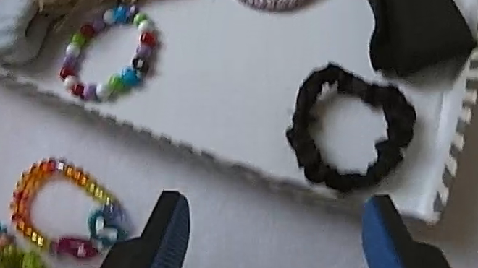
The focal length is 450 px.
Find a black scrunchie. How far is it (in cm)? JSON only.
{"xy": [390, 100], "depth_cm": 21.7}
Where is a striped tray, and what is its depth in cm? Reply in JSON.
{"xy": [245, 61], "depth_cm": 25.4}
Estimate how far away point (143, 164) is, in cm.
23.2
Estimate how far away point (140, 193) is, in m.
0.224
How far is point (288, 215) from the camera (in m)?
0.206
